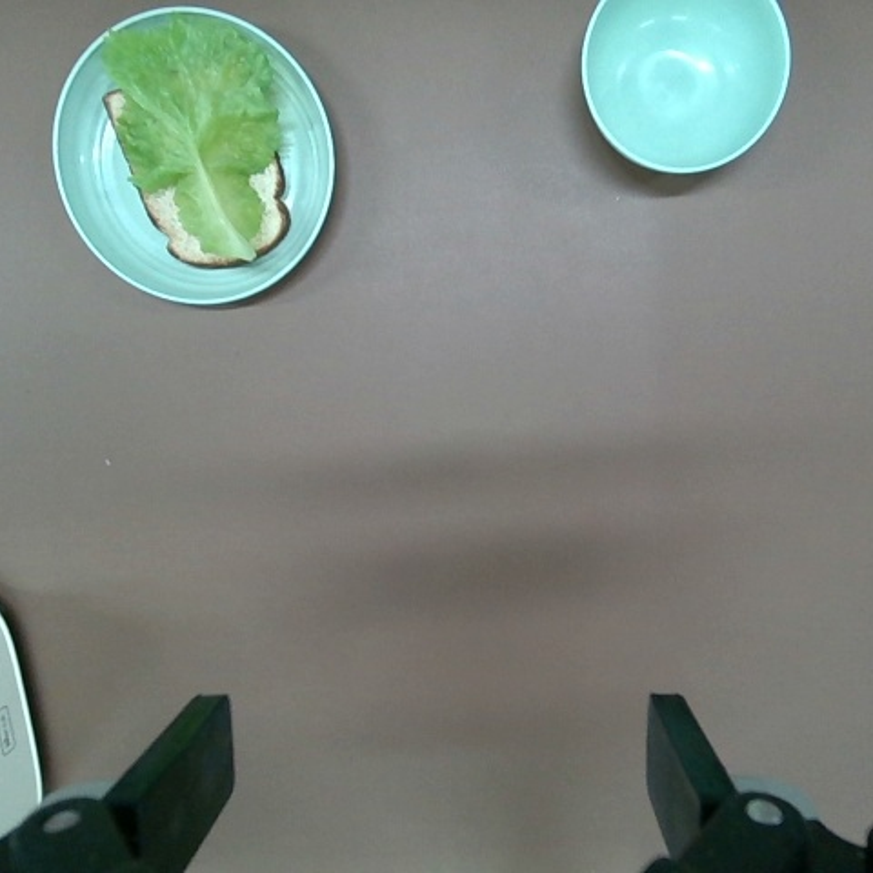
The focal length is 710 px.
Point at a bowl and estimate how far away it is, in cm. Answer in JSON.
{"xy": [684, 77], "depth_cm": 49.8}
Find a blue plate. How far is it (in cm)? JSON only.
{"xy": [102, 200], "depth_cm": 51.5}
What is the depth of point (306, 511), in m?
0.57
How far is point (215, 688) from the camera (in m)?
0.59
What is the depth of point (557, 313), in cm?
53.6
